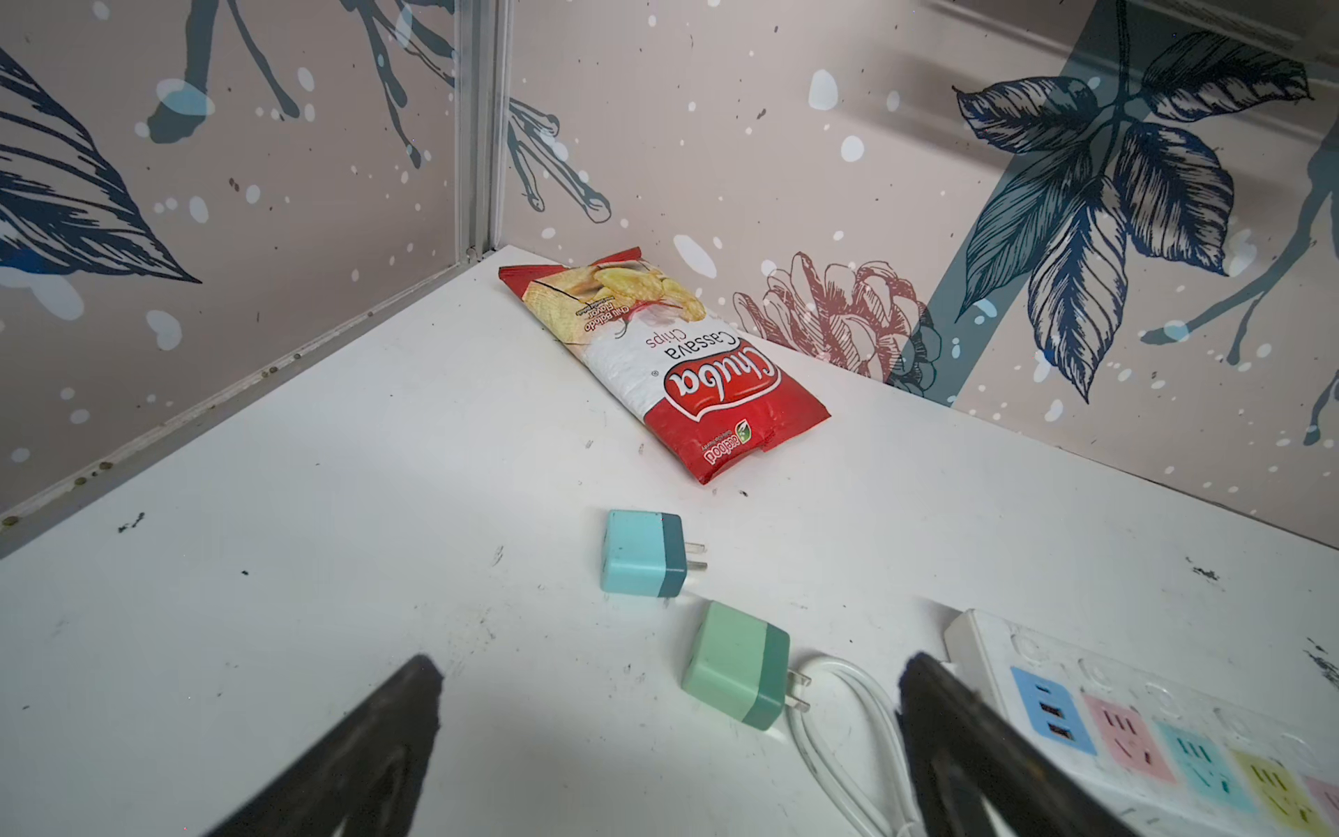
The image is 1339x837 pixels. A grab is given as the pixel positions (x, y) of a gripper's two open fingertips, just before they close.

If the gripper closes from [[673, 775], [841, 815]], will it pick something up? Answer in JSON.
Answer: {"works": false, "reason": "misses"}

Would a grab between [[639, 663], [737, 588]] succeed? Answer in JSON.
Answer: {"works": false, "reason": "slips"}

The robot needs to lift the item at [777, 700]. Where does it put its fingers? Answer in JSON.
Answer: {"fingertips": [[669, 642], [794, 700]]}

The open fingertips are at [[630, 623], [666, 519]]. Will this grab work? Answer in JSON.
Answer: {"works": true}

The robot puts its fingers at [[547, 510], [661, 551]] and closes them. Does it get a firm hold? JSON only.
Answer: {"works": false, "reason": "finger_hits_object"}

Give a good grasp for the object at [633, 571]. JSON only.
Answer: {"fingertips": [[582, 557], [693, 569]]}

